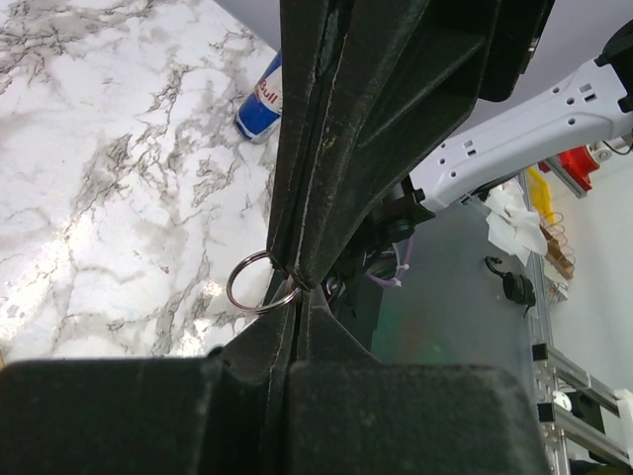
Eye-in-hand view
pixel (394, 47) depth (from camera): 3.0 inches
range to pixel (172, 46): 19.3 inches
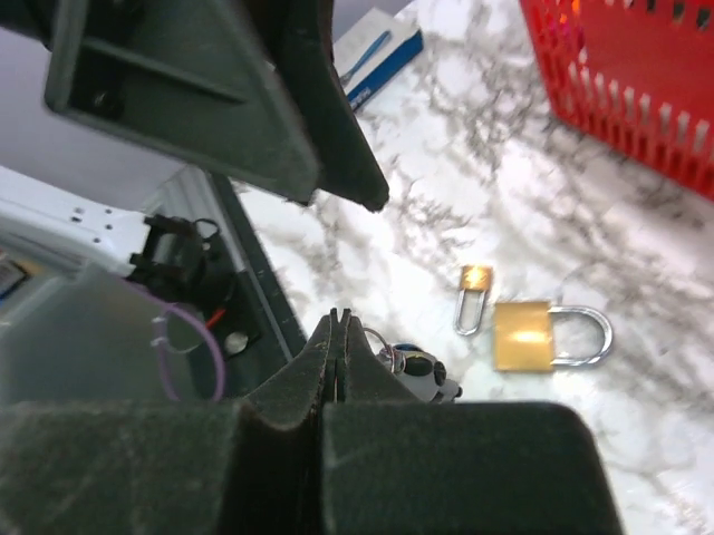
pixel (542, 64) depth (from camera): 16.7 inches
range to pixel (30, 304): 31.0 inches
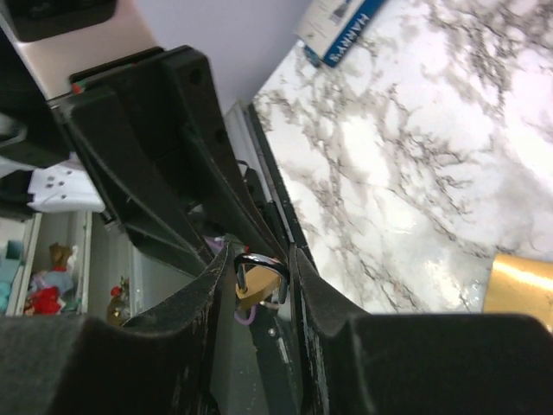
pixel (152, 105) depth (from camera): 6.7 inches
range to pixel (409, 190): 15.3 inches
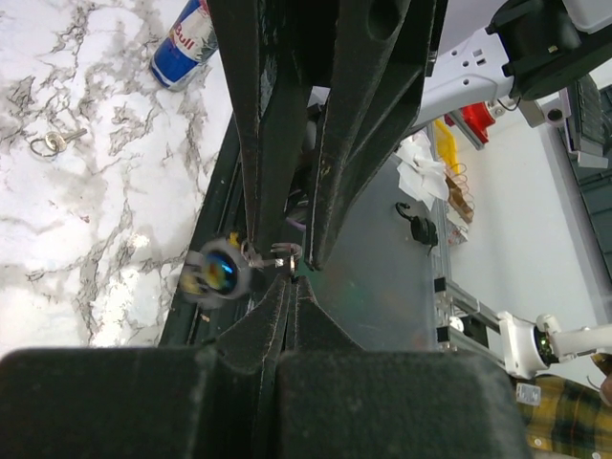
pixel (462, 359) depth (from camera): 1.3 inches
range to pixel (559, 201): 86.2 inches
